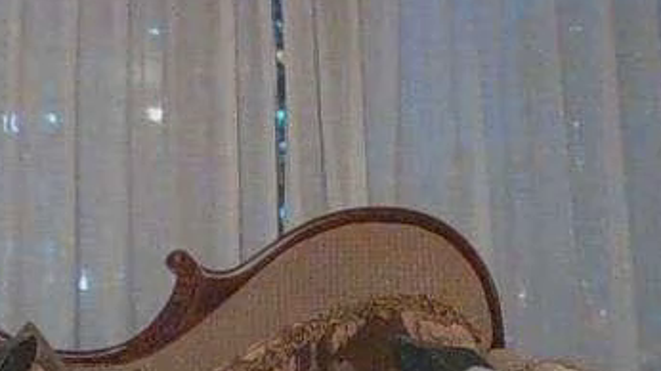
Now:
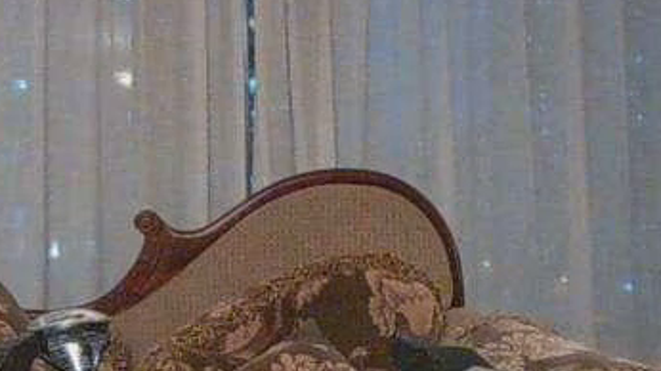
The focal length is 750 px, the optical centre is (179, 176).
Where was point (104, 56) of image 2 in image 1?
[134, 91]
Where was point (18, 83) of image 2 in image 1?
[49, 118]
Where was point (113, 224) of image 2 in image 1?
[145, 264]
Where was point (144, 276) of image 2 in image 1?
[176, 317]
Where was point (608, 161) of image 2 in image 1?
[649, 196]
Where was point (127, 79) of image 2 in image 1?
[157, 114]
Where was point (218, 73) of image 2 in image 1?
[248, 110]
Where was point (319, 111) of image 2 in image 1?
[351, 148]
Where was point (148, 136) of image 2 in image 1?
[178, 174]
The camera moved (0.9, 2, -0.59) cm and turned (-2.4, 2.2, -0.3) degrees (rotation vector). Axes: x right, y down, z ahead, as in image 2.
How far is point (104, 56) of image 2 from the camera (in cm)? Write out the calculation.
Same point in image 1: (134, 91)
Lens distortion: small
Corrected for the turn = (134, 91) rotated by (2.4, -2.2, 0.3) degrees = (105, 58)
Shift in y = 58 - 56 = 2 px, too small to triangulate
Depth by eye: about 265.6 cm
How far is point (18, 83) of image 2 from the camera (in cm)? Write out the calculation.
Same point in image 1: (49, 118)
Lens distortion: small
Corrected for the turn = (49, 118) rotated by (2.4, -2.2, 0.3) degrees = (19, 85)
Shift in y = 85 - 83 = 2 px, too small to triangulate
Depth by eye: about 266.3 cm
